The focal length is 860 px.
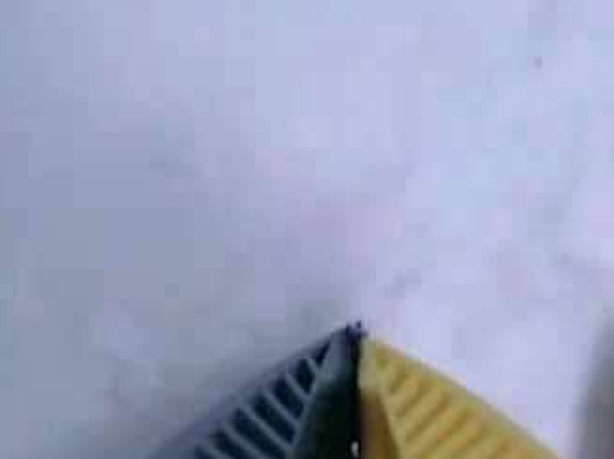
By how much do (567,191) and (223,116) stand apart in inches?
1.98

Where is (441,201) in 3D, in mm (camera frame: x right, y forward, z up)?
(19, 121, 4)

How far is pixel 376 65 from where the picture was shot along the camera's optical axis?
4.76 inches

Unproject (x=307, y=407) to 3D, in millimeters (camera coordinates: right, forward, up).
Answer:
(0, 109, -22)

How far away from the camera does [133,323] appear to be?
0.123 meters

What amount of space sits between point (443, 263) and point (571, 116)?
0.028 meters

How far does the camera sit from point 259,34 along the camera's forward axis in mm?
121

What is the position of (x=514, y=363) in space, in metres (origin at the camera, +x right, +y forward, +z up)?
(0.030, 0.122, -0.019)

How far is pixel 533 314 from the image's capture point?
0.398ft

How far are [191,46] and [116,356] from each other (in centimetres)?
4.5

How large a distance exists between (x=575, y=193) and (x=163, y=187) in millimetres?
59

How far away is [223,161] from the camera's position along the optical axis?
0.401ft

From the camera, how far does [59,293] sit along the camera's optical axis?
0.124 metres

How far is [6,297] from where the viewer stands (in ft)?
0.407

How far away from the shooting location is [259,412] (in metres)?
0.111

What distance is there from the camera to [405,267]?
4.80 inches

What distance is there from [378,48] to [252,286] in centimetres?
3.8

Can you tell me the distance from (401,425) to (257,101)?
4.9 centimetres
